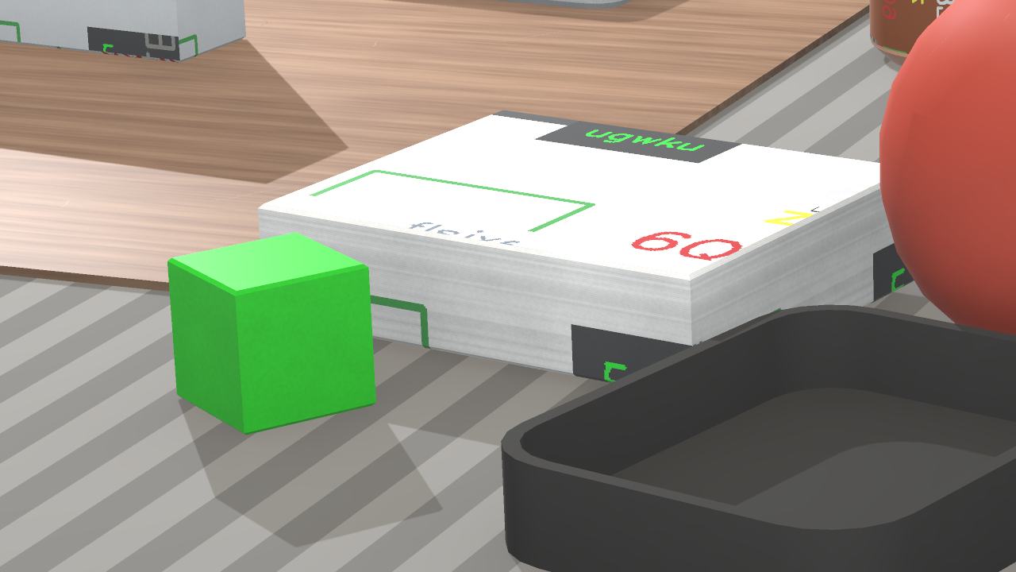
> how far is it the block located at x=272, y=332 to the box located at x=594, y=240
A rough figure will do.
67 mm
> In the actual world, the surface at x=901, y=473 is how far from the surface at x=582, y=112? A rough figure will do.
269 mm
> Which is closer to where the photo was taken from, the surface at x=875, y=160 or the block located at x=272, y=332?
the block located at x=272, y=332
> Where along the depth axis is the surface at x=115, y=338, counting from the camera? A rough figure will do.
761 mm
> For my depth test, please say which of the box located at x=594, y=240 and the surface at x=653, y=563 is the farther object.
the box located at x=594, y=240
